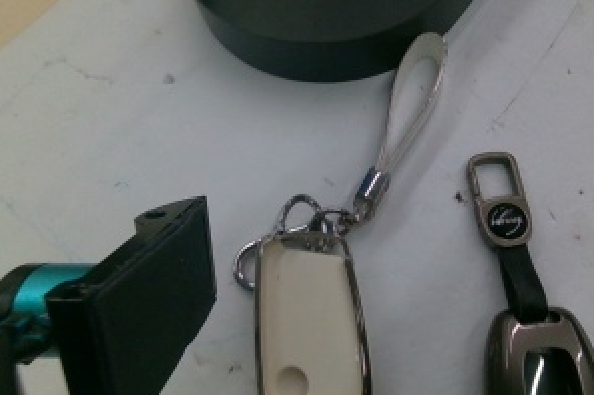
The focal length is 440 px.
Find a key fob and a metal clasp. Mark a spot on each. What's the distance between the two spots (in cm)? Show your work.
Key fob: pixel (314, 375), depth ≈ 14.8 cm
Metal clasp: pixel (502, 219), depth ≈ 17.3 cm
Offset in the image plane ≈ 8.9 cm
Depth offset = 17.3 - 14.8 = 2.5 cm
Distance = √(offset in the image plane² + depth offset²) = √(8.9² + 2.5²) = 9.2 cm
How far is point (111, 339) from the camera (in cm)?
6.3
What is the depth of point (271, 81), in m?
0.21
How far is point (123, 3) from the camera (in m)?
0.24
